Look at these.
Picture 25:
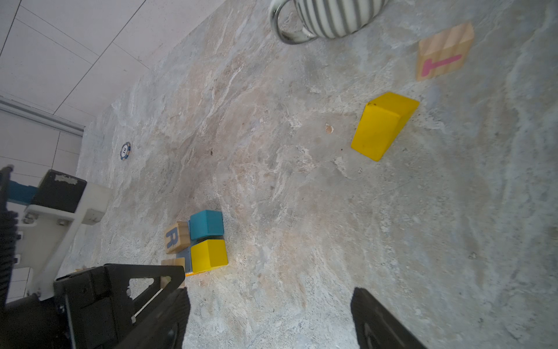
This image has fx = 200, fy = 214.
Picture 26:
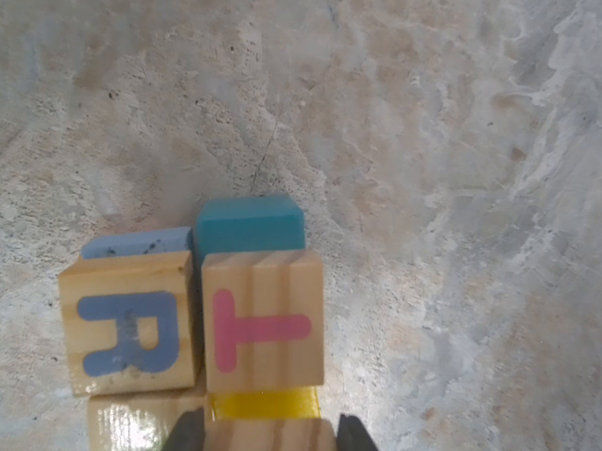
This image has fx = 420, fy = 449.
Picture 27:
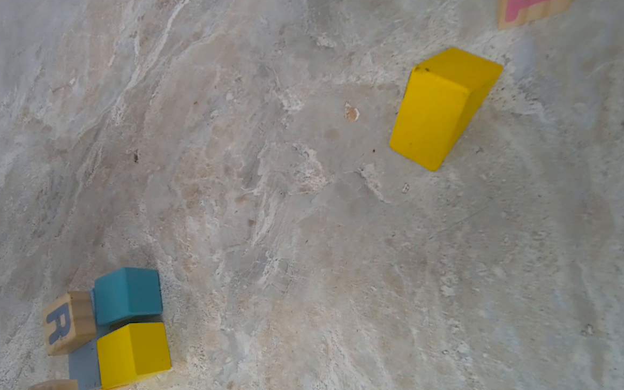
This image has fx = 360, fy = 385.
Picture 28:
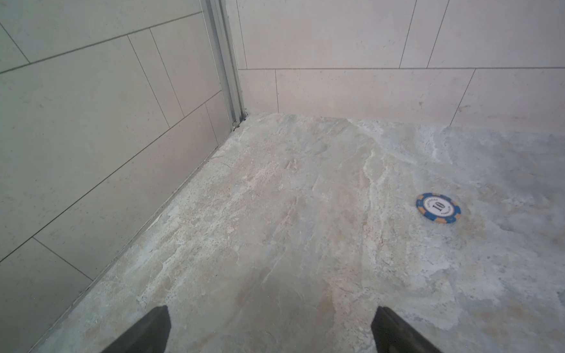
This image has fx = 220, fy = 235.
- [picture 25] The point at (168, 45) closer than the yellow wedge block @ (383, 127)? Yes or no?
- no
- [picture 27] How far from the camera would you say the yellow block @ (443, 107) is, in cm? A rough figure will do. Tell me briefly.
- Around 18 centimeters.
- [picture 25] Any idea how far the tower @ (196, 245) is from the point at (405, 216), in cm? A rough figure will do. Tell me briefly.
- Best guess: 22 centimeters.
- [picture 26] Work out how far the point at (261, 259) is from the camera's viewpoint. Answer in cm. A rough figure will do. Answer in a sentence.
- It's roughly 11 centimeters from the lens.
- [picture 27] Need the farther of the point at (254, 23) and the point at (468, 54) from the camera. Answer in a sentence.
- That would be the point at (254, 23).
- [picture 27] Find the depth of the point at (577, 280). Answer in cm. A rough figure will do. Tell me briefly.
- 16 centimeters, roughly.
